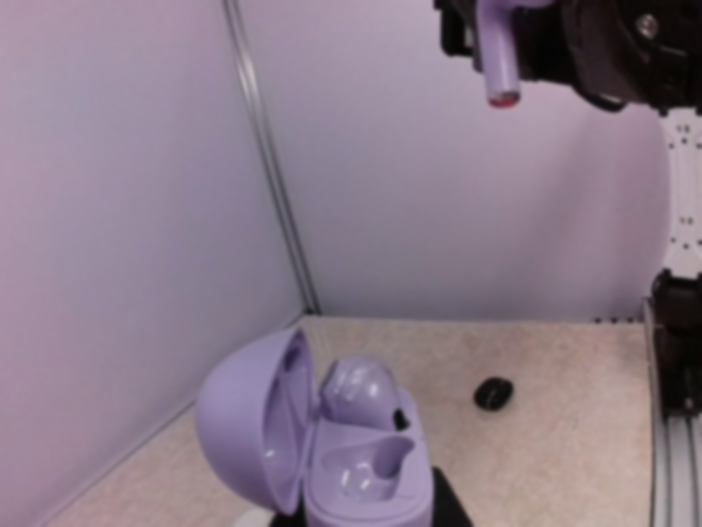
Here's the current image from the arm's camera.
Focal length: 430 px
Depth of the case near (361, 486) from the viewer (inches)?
2.7 inches

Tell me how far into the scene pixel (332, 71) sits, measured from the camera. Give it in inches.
31.1 inches

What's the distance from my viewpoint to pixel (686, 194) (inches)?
14.5 inches

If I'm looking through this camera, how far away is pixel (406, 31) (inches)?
27.0 inches

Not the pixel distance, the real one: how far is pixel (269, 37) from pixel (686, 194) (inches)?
32.3 inches

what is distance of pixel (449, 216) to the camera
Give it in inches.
31.1 inches

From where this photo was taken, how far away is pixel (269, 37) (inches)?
32.5 inches

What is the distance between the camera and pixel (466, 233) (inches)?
30.9 inches

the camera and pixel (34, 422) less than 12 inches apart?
no

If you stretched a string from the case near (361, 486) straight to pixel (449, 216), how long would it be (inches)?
29.7 inches

